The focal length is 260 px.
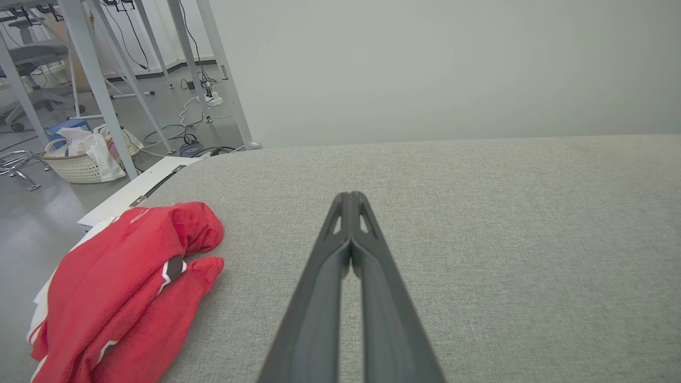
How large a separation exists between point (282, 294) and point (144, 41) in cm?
276.4

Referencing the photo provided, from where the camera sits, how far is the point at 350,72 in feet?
1.948

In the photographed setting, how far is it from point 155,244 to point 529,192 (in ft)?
1.293

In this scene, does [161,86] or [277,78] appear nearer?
[277,78]

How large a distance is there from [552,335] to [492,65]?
0.539m

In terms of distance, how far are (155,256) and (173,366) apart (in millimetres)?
90

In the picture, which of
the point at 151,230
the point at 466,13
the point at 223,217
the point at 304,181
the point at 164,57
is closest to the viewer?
the point at 151,230

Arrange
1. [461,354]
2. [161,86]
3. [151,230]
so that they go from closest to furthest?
[461,354], [151,230], [161,86]

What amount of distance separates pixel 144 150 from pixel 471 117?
58.39 inches

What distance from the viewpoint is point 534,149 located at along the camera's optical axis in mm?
398

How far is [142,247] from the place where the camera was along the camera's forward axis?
20.6 cm

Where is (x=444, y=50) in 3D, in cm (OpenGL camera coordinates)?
(22.2, 27.8, -54.2)

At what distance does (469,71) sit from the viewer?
0.562m

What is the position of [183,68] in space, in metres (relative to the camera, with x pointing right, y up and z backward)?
(-1.644, 1.205, -2.695)

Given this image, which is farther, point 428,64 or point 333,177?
point 428,64

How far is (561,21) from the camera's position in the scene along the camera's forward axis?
1.578ft

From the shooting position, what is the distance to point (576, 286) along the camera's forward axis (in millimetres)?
213

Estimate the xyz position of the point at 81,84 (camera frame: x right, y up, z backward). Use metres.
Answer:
(-1.927, 0.729, -1.847)

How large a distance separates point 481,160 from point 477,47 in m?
0.305

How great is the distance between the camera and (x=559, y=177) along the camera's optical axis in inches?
12.87

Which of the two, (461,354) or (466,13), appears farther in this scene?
(466,13)

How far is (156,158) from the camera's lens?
4.001 ft

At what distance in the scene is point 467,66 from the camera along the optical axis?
0.555m
